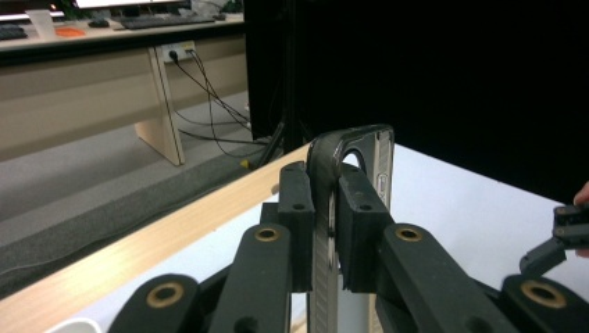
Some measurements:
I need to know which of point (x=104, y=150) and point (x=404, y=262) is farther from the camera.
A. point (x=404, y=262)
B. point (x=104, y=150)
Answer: B.
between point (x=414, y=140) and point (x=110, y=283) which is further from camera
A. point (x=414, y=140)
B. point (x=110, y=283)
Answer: A.
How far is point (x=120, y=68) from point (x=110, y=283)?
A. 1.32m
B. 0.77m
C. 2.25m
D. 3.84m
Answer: A.
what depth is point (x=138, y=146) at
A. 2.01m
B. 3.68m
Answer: A.
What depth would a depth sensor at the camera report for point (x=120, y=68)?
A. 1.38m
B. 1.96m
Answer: A.
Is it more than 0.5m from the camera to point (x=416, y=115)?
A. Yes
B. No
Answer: A.
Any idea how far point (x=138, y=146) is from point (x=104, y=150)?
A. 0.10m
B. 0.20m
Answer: B.
